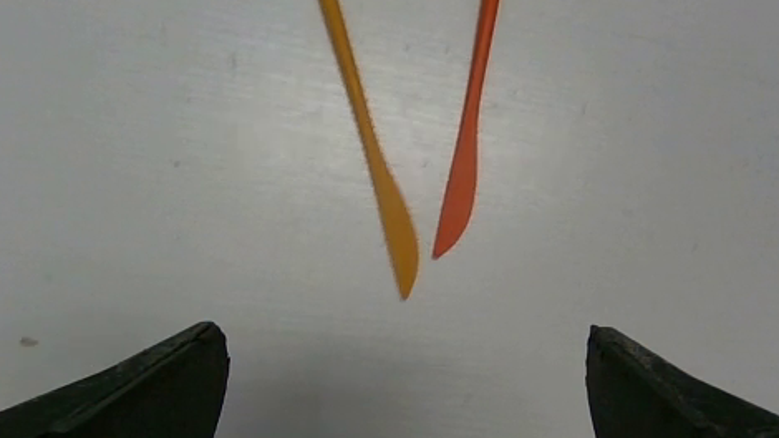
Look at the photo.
Prompt: Tell me the gap between the fingertips and the thin orange utensil at (400, 234). Reply in plain English.
Response: The separation between the fingertips and the thin orange utensil at (400, 234) measures 16.0 cm.

